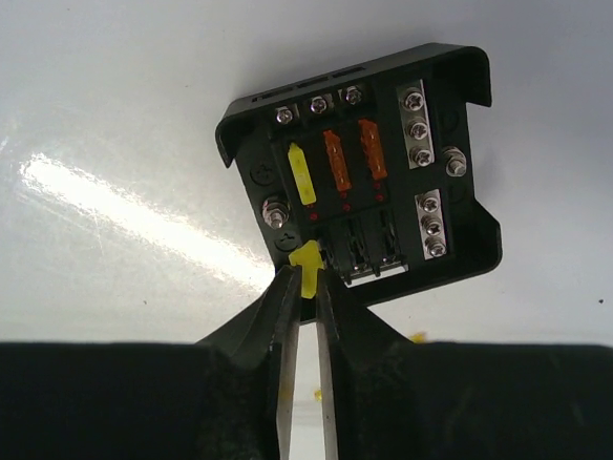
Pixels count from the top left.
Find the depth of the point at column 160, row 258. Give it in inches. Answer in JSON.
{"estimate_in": 7.3}
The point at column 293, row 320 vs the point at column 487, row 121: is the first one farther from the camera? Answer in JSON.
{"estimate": false}
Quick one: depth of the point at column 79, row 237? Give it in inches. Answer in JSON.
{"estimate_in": 7.0}
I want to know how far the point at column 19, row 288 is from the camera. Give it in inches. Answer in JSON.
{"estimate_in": 7.3}
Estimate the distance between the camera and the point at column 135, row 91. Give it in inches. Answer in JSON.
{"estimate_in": 6.0}
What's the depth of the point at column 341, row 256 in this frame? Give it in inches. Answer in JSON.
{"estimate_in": 6.3}
